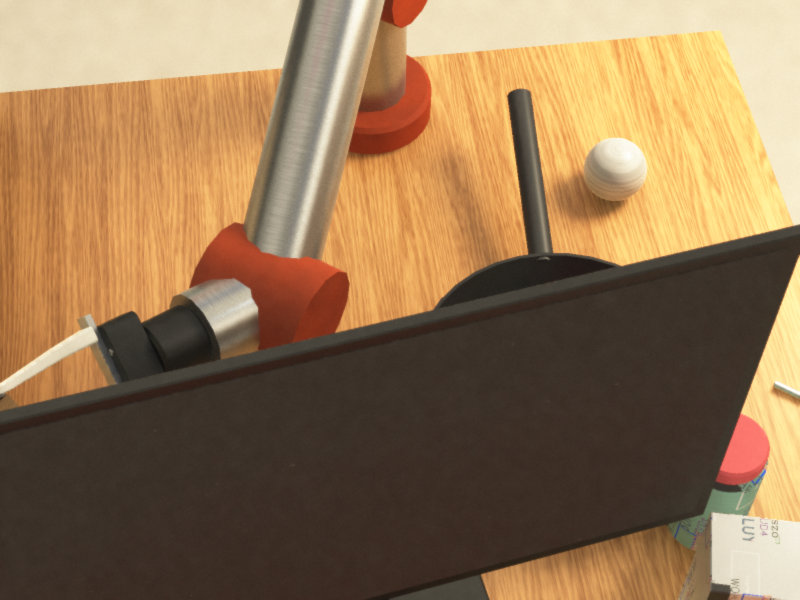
Prompt: How far from the camera would you say the ball at 615,169 is, in meters?
Response: ~1.3 metres

Prompt: Need depth of pixel 375,494 from the camera. Give it in meters.
Response: ~0.9 metres

Prompt: Which has more distance from the camera: pixel 375,359 or pixel 545,555?
Response: Pixel 545,555

Prompt: Depth to pixel 412,237, please. Give it in meters.
Response: ~1.3 metres

Prompt: Depth of pixel 401,38 from the viewer, in meters?
Response: ~1.3 metres

Prompt: How far is the ball at 615,169 from pixel 545,555, in meters?
Response: ~0.4 metres

